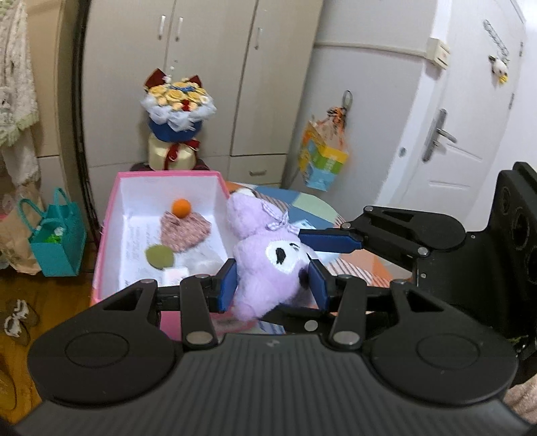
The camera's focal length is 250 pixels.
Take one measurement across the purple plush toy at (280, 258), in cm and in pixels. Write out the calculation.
True size ≈ 4.6 cm
Endpoints: (234, 258), (308, 258)
Size in pixels = 308 − 234 = 74 px
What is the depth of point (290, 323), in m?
0.12
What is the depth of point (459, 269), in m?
0.12
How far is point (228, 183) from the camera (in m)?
0.70
